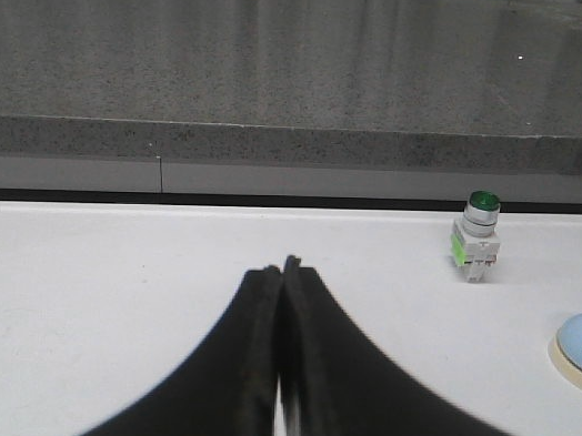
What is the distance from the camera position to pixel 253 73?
0.63 meters

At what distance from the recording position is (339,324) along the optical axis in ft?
0.31

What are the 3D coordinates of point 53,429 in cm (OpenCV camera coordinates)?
(-14.9, 13.2, 35.1)

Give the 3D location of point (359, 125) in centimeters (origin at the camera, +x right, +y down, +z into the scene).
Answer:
(6.7, -9.0, 53.0)

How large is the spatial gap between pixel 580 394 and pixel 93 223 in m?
0.43

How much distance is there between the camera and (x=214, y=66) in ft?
2.09

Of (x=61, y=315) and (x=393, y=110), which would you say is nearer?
(x=61, y=315)

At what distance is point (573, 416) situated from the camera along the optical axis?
0.39m

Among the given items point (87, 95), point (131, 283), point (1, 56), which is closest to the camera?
point (131, 283)

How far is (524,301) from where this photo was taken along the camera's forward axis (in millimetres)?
488

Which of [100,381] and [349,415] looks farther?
[100,381]

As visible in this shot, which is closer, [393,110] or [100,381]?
[100,381]

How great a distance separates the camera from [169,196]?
1.870 ft

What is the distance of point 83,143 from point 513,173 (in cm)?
43.5

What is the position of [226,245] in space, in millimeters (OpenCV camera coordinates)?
(-61, 26, 515)

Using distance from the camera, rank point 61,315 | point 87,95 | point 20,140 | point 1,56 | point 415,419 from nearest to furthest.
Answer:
point 415,419
point 61,315
point 20,140
point 87,95
point 1,56

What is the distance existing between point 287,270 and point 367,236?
429 millimetres

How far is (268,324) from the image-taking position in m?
0.10

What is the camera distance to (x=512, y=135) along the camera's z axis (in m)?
0.54

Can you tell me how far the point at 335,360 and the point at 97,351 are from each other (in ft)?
1.19

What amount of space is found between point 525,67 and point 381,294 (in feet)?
1.39

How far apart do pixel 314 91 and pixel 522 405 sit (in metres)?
0.36

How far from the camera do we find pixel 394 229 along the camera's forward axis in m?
0.56
